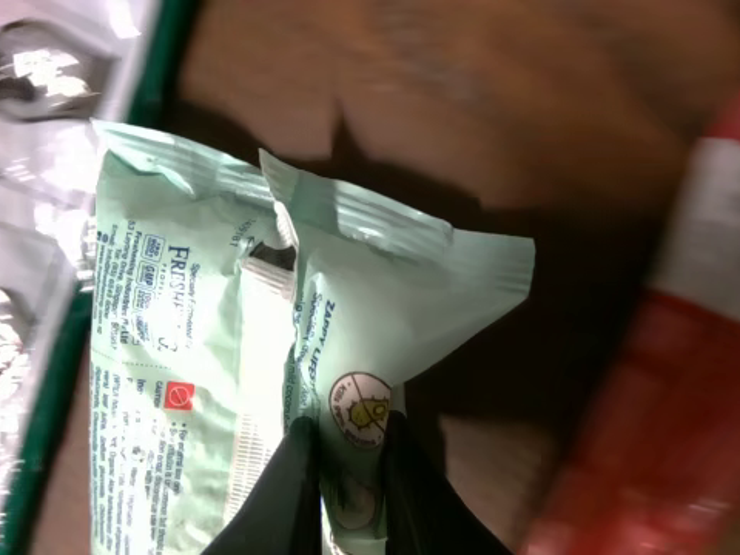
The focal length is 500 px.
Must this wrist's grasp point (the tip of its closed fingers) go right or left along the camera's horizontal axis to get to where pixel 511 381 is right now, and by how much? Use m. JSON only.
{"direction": "right", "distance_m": 0.034}

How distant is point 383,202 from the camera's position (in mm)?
89

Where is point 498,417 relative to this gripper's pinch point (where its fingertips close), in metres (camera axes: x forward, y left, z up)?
(0.008, -0.032, 0.006)

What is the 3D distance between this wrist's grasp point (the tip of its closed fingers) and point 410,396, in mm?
21

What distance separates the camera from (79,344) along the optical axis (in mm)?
121

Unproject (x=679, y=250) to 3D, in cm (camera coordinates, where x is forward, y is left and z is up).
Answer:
(9.0, -5.4, 0.5)

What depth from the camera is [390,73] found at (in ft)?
0.307

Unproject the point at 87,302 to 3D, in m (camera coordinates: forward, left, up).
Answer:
(0.116, 0.068, -0.006)

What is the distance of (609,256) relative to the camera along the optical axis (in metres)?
0.092

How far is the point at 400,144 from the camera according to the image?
96 millimetres

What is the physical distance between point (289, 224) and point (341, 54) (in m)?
0.035

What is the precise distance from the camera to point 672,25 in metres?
0.083

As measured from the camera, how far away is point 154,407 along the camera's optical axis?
3.81 inches

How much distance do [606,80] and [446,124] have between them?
1.07 inches

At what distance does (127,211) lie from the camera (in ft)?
0.309

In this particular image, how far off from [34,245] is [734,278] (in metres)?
0.140

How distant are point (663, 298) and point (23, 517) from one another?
170 mm

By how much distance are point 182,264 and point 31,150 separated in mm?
47

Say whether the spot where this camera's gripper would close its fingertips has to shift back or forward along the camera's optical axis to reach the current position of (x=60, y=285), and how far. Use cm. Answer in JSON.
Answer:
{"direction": "forward", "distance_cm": 1.8}

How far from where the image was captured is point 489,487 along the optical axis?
0.107m

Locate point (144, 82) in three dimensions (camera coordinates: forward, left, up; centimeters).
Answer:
(9.9, 4.6, 4.0)

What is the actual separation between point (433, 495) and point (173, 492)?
0.061m
